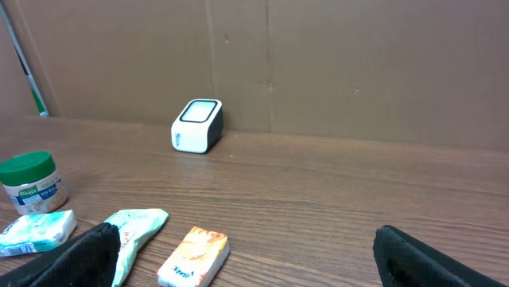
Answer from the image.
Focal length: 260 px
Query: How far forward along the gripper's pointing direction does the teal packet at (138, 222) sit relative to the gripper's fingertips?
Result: 19.3 centimetres
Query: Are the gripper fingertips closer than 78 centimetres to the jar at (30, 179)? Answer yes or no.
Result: Yes
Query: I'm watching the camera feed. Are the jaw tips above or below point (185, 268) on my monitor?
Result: Above
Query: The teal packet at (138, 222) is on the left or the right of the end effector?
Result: Left
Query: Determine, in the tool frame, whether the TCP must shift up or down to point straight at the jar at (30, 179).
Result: Down
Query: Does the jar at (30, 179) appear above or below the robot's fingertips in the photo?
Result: Above
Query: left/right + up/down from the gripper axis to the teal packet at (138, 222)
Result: 15.2 centimetres to the left, 16.7 centimetres down
